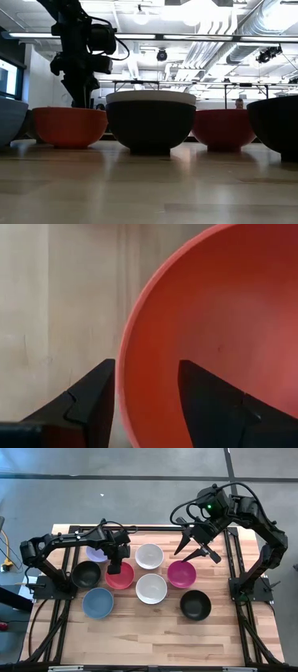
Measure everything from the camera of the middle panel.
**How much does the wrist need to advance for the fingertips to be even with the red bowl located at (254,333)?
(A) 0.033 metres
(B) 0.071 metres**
(B)

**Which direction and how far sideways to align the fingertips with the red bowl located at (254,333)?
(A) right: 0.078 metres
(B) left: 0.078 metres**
(A)

